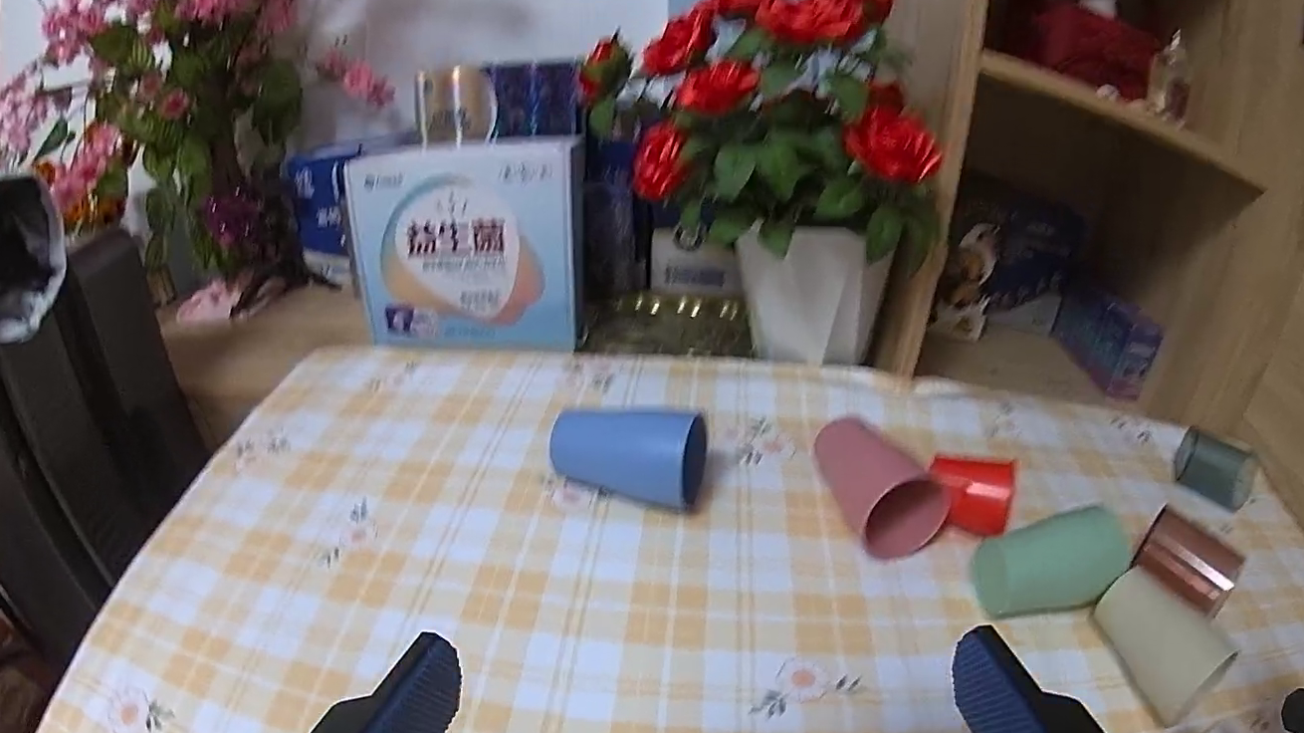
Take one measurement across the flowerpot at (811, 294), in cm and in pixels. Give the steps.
Actual span ≈ 14.4 cm
Opposite edges: (742, 293), (882, 297)
Apparent span = √((882 − 742)² + (297 − 293)²) = 140 px
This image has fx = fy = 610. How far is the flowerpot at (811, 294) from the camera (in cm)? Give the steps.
Distance = focal length × actual span / apparent span = 610 × 14.4 / 140 = 62.7 cm
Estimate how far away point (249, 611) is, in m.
0.34
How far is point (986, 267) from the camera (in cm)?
74.6
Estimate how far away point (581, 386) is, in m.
0.59
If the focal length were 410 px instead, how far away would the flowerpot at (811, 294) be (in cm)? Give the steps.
Distance = focal length × actual span / apparent span = 410 × 14.4 / 140 = 42.2 cm
